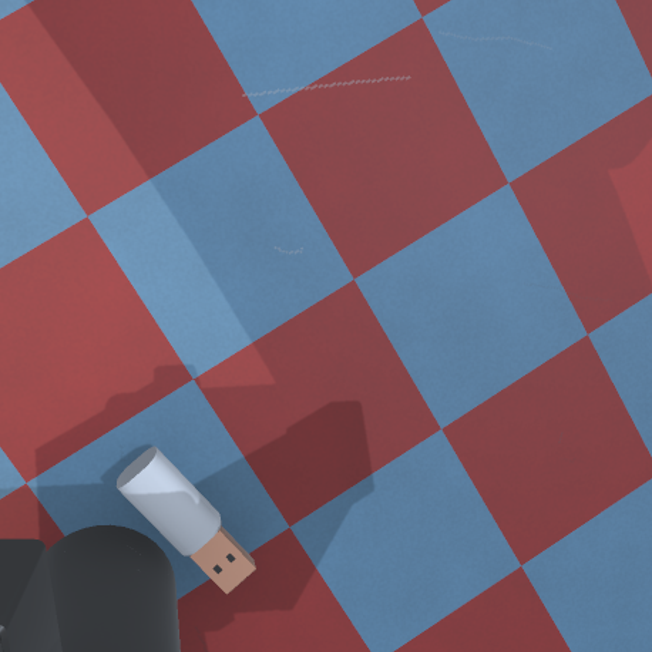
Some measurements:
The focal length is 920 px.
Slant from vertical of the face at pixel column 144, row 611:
0°
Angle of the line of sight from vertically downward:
16°
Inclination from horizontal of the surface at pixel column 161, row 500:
0°
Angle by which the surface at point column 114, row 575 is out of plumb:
0°
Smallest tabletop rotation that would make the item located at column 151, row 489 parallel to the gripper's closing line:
51°
